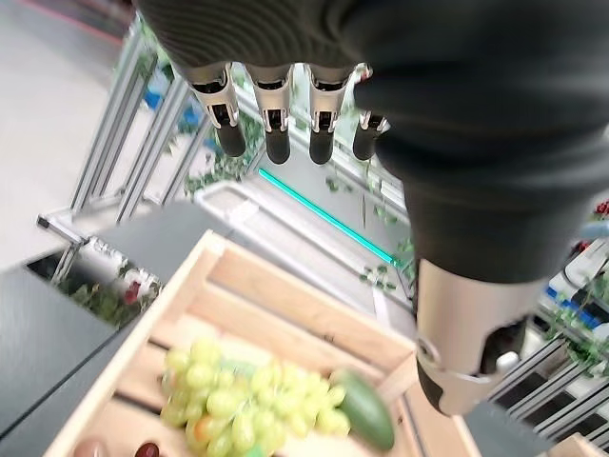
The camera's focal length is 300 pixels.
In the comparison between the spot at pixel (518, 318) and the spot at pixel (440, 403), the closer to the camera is the spot at pixel (518, 318).
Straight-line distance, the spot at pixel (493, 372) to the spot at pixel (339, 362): 32.5 centimeters.
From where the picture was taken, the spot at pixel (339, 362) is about 38.3 centimeters away.
